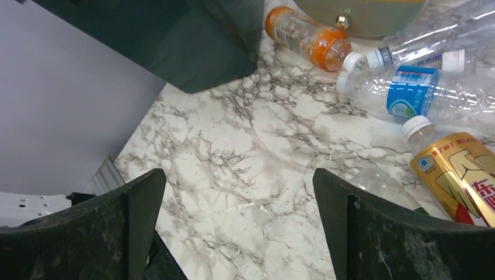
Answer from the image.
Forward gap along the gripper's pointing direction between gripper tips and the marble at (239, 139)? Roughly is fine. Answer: ~23 cm
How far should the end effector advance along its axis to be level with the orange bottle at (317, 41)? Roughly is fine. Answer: ~29 cm
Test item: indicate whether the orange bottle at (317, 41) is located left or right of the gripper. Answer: right
